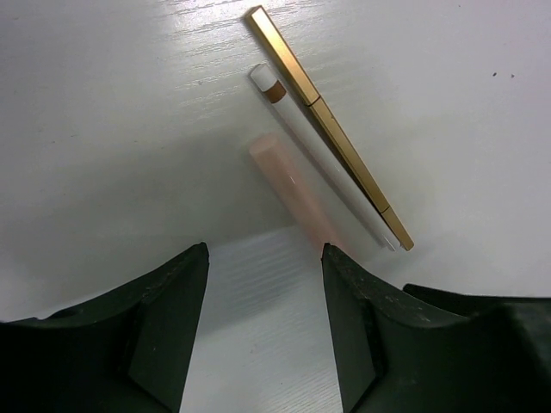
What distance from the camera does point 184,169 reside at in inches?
5.18

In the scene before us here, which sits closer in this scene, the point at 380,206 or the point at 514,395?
the point at 514,395

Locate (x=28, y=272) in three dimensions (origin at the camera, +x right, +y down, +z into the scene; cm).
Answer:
(-9.3, 2.4, 12.4)

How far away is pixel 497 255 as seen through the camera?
0.249 meters

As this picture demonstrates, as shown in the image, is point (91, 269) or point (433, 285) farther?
point (433, 285)

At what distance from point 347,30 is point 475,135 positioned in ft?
0.339

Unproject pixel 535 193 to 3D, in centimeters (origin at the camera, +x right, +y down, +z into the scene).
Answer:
(18.0, -1.0, 23.4)

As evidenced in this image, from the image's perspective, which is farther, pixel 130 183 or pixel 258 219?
pixel 258 219

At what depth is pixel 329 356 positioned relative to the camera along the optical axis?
220 millimetres

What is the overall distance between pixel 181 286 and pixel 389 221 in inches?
4.63

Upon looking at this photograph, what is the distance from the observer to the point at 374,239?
189 mm

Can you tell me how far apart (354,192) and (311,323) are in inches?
3.34

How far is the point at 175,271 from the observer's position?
4.25 inches

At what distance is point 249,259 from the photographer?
16.2 cm

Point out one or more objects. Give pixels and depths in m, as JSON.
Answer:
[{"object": "white stick", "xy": [318, 159], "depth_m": 0.151}, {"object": "salmon pink stick", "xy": [293, 194], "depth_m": 0.156}, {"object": "gold stick", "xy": [331, 129], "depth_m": 0.144}]

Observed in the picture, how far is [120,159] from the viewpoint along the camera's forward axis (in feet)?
0.396

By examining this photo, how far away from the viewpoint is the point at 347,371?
97mm

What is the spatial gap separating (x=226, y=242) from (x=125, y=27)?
3.56 inches
